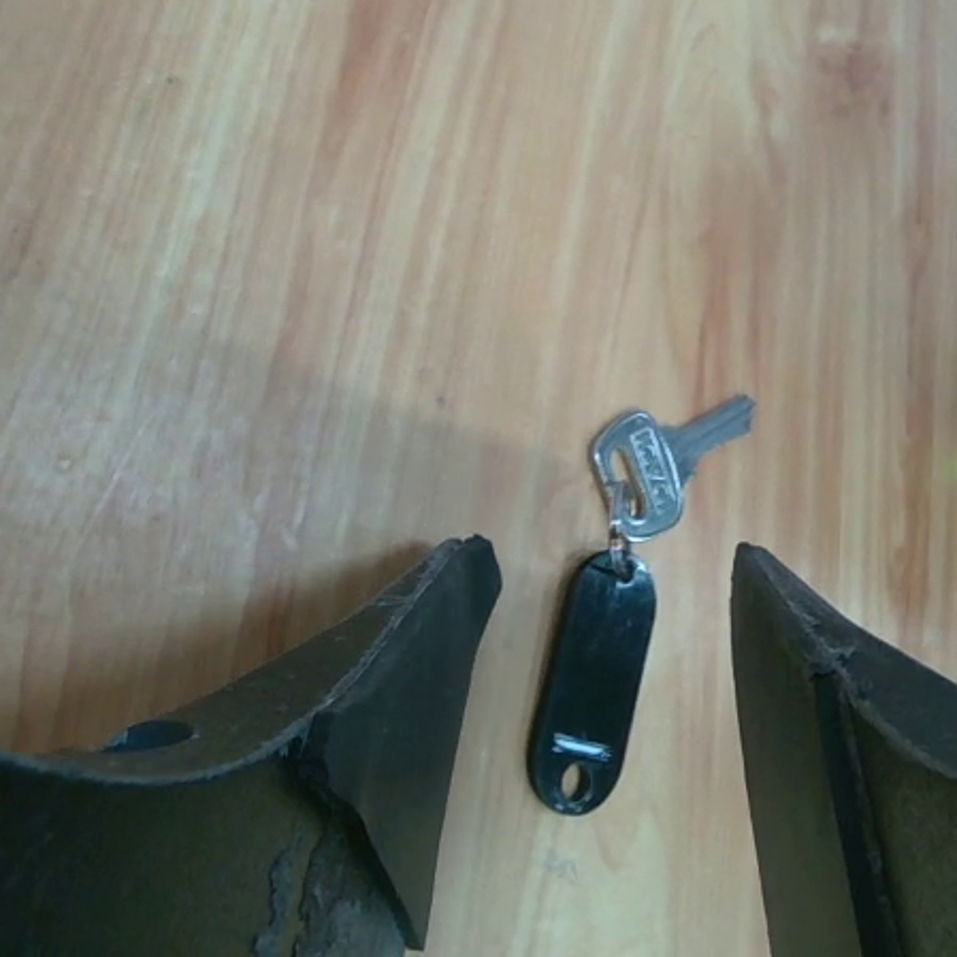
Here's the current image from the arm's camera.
In the pointing direction, the distance still to close between the jaws and the small silver key seen at (x=659, y=450) is 39 millimetres.
For the fingers to line up with the small silver key seen at (x=659, y=450), the hand should shift 12 millimetres right.
